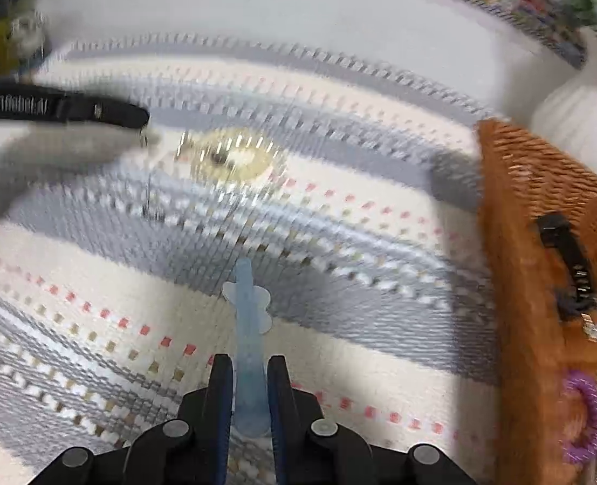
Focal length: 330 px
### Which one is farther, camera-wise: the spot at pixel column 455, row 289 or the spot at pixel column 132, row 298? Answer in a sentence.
Between the spot at pixel column 455, row 289 and the spot at pixel column 132, row 298, the more distant from the lens is the spot at pixel column 455, row 289.

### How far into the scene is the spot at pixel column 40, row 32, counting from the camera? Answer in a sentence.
The spot at pixel column 40, row 32 has a depth from the camera of 32.7 centimeters.

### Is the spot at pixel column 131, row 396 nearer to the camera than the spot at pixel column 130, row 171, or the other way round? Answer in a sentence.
Measured from the camera, the closer of the spot at pixel column 130, row 171 and the spot at pixel column 131, row 396 is the spot at pixel column 131, row 396.

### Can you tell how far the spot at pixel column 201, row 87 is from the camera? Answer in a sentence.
Looking through the camera, the spot at pixel column 201, row 87 is about 27.9 centimeters away.

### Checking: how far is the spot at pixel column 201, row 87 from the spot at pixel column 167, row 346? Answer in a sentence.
The Euclidean distance from the spot at pixel column 201, row 87 to the spot at pixel column 167, row 346 measures 24.0 centimeters.

